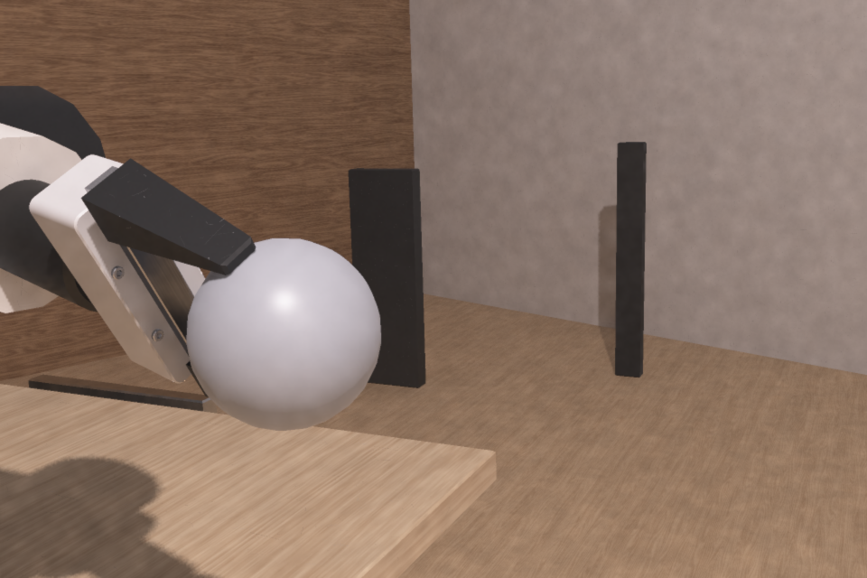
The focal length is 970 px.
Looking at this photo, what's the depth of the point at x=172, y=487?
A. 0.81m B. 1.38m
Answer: A
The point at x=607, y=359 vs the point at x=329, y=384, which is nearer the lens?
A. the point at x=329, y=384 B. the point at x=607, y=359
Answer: A
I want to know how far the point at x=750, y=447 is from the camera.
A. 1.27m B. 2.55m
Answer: B
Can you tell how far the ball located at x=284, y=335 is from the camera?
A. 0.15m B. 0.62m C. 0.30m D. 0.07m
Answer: C
